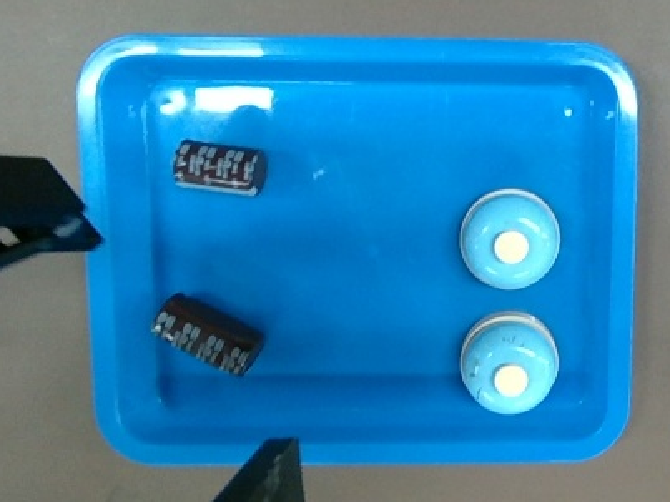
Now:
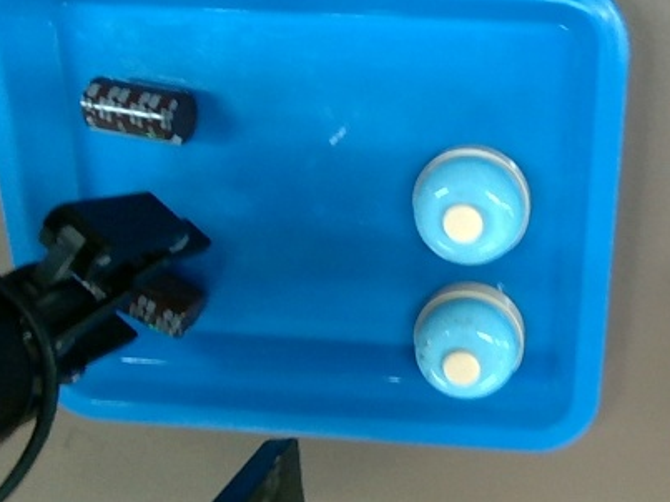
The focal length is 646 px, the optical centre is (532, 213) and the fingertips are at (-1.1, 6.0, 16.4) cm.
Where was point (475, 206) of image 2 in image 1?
[520, 232]
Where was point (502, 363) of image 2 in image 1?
[544, 378]
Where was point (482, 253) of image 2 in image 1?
[526, 276]
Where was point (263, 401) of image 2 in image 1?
[313, 432]
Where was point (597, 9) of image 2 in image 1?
[610, 67]
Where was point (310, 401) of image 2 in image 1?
[358, 429]
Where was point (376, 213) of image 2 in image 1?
[425, 252]
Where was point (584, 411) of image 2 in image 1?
[615, 422]
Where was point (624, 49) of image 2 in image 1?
[633, 99]
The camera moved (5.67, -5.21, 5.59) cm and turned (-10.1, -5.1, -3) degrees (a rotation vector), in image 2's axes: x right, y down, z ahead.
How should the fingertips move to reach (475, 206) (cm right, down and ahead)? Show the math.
Match in image 1: (520, 232)
Lens distortion: small
Without the rotation = (520, 232) rotated by (10.1, 5.1, 3) degrees = (580, 118)
Disparity in x = 580 - 475 = 105 px
Pixels from centre = 580 - 532 = 48 px
Depth = (focal length · move right - pixels from centre · move ahead) / disparity = (646 · 5.67 - 48 · 5.59) / 105 = (3662.82 - 268.32) / 105 = 3394.5 / 105 = 32.3 cm
Right of the camera = (x - centre x) · depth / focal length = (475 - 532) · 32.3 / 646 = -2.8 cm
Down from the camera = (y - centre y) · depth / focal length = (206 - 213) · 32.3 / 646 = -0.3 cm
Offset = (right, down, depth) - fingertips = (-2.8, -0.3, 32.3) - (-1.1, 6.0, 16.4) = (-1.7, -6.3, 15.9) cm
Between the fingers? no
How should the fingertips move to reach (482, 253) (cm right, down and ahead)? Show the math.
Match in image 1: (526, 276)
Lens distortion: small
Without the rotation = (526, 276) rotated by (10.1, 5.1, 3) degrees = (583, 163)
Disparity in x = 583 - 482 = 101 px
Pixels from centre = 583 - 532 = 51 px
Depth = (focal length · move right - pixels from centre · move ahead) / disparity = (646 · 5.67 - 51 · 5.59) / 101 = (3662.82 - 285.09) / 101 = 3377.73 / 101 = 33.4 cm
Right of the camera = (x - centre x) · depth / focal length = (482 - 532) · 33.4 / 646 = -2.6 cm
Down from the camera = (y - centre y) · depth / focal length = (253 - 213) · 33.4 / 646 = 2.1 cm
Offset = (right, down, depth) - fingertips = (-2.6, 2.1, 33.4) - (-1.1, 6.0, 16.4) = (-1.5, -3.9, 17.0) cm
Between the fingers? no
